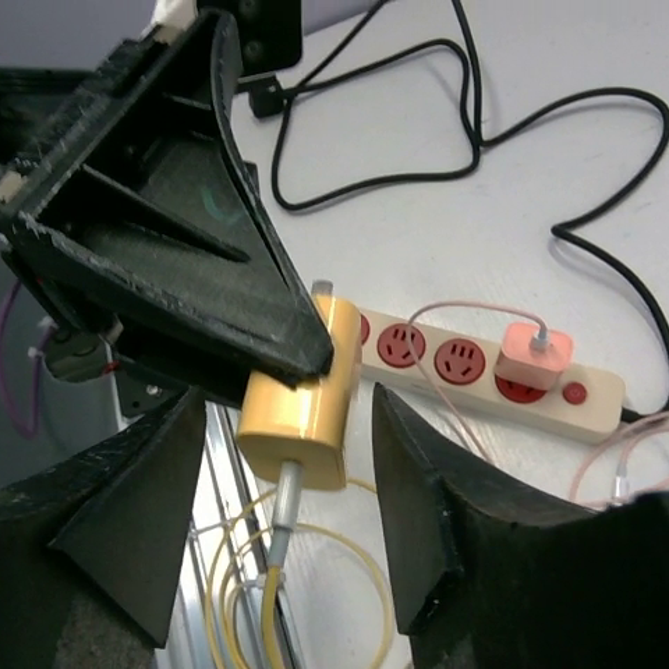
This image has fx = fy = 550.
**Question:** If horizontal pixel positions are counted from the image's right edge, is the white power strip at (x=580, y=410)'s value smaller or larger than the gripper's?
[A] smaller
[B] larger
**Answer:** A

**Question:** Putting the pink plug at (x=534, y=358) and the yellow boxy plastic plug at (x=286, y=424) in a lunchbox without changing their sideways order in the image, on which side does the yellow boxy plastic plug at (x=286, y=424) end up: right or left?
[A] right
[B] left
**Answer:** B

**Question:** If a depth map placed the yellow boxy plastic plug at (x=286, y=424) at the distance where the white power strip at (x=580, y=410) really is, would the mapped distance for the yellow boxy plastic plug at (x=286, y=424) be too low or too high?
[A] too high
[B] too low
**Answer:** A

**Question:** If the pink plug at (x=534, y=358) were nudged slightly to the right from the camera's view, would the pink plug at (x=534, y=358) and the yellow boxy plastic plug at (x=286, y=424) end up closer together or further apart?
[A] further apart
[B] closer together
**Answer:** A

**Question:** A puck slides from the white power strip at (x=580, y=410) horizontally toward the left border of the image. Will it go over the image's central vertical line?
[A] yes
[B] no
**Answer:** A

